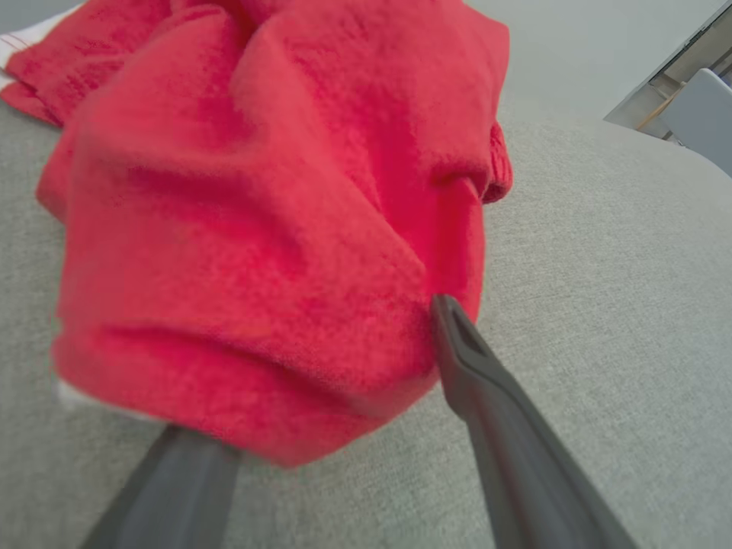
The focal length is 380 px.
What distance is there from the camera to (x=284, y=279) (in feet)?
0.258

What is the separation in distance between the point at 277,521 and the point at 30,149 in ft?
0.570

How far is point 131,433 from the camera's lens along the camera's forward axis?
3.84 inches

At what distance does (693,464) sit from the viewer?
6.65 inches

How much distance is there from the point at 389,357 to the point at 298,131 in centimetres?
5.9

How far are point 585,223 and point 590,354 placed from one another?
0.110 metres

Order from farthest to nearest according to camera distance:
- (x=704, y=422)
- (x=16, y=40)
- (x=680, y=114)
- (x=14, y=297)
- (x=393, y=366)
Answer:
1. (x=680, y=114)
2. (x=704, y=422)
3. (x=16, y=40)
4. (x=14, y=297)
5. (x=393, y=366)

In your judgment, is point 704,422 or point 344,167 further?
point 704,422

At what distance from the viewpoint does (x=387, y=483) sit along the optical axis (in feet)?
0.359

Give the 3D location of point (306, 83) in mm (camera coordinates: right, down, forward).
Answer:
(-16, -51, 102)

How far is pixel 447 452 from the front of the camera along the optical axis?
0.122 meters

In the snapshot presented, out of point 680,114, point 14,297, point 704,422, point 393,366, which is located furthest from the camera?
point 680,114

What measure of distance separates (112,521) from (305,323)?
4.7cm

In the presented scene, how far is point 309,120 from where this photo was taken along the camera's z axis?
0.096 m

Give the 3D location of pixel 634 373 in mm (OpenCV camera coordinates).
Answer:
(135, 50, 187)

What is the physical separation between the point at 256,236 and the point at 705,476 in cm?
23.0

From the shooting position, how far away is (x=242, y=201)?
0.078 m

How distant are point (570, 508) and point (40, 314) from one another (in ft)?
0.494

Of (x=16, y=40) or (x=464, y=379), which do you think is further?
(x=16, y=40)

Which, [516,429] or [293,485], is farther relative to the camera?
[293,485]

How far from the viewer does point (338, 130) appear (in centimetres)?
10.6

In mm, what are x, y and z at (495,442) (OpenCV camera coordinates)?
(24, 30, 66)

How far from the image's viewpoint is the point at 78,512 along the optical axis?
87 millimetres
